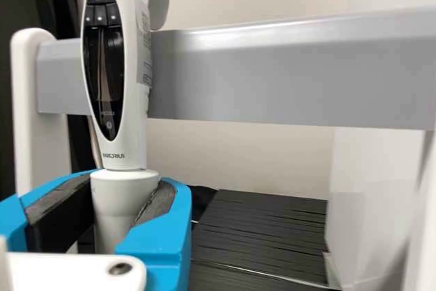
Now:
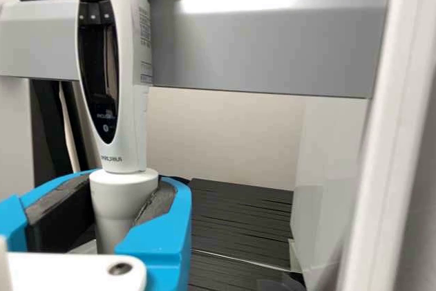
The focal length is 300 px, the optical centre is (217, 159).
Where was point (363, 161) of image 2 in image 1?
[426, 200]
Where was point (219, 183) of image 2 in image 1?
[245, 193]
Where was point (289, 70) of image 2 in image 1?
[337, 103]
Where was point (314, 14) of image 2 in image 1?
[364, 44]
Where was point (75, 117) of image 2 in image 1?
hidden
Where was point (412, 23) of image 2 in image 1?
out of view
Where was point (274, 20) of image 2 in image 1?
[319, 51]
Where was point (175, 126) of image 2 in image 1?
[199, 136]
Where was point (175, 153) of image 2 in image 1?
[200, 162]
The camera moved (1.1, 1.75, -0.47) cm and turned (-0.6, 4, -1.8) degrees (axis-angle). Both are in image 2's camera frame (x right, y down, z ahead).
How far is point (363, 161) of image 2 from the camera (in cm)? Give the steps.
Match in image 1: (426, 200)
Lens distortion: small
Without the rotation = (426, 200) rotated by (0.6, -4, 1.8) degrees = (395, 201)
Shift in y = 201 - 161 = 40 px
Pixels from centre = 201 - 159 = 42 px
Depth = (focal length × move down - pixels from centre × move ahead) / shift = (300 × 1.75 - 42 × (-0.47)) / 40 = (525 - (-19.74)) / 40 = 544.74 / 40 = 13.6 cm
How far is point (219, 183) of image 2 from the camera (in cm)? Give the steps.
Match in image 1: (245, 193)
Lens distortion: small
Without the rotation = (245, 193) rotated by (0.6, -4, 1.8) degrees = (223, 190)
Shift in y = 190 - 183 = 7 px, too small to triangulate
Depth ≈ 75.7 cm
